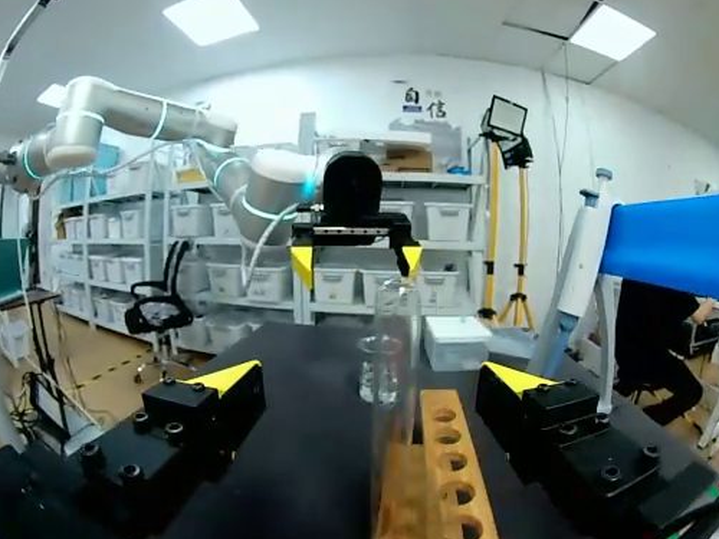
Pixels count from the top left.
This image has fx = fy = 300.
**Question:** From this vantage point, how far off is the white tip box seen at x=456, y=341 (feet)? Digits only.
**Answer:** 1.6

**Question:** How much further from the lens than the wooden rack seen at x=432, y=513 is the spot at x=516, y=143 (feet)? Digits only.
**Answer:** 5.2

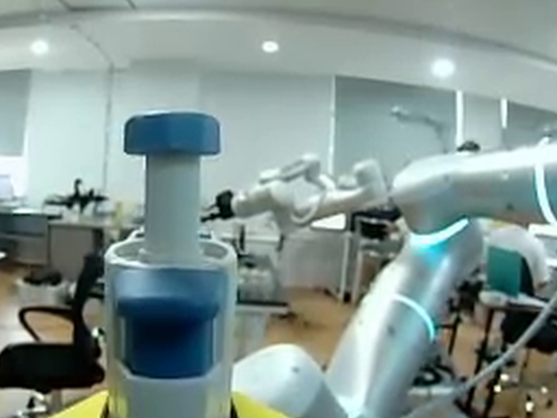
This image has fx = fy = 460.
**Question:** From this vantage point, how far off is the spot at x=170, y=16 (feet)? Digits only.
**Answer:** 11.4

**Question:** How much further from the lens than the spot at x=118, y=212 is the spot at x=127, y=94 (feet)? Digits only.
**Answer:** 2.4

